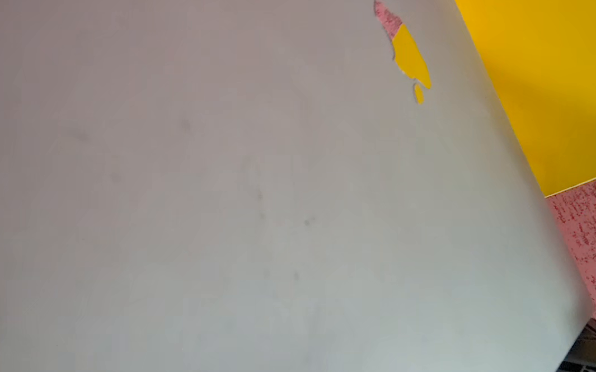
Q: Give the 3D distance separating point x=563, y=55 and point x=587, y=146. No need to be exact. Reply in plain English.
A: The distance is about 7 cm.
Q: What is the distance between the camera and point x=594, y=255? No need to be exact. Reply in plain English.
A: I'd say 64 cm.
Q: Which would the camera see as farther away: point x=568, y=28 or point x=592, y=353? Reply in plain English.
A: Point x=568, y=28 is the farther one.
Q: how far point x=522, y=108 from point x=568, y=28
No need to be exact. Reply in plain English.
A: About 6 cm, straight-line.
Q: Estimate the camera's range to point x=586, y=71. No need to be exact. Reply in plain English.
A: The camera is 30 cm from point x=586, y=71.
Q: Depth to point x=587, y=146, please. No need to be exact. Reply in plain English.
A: 30 cm or so.
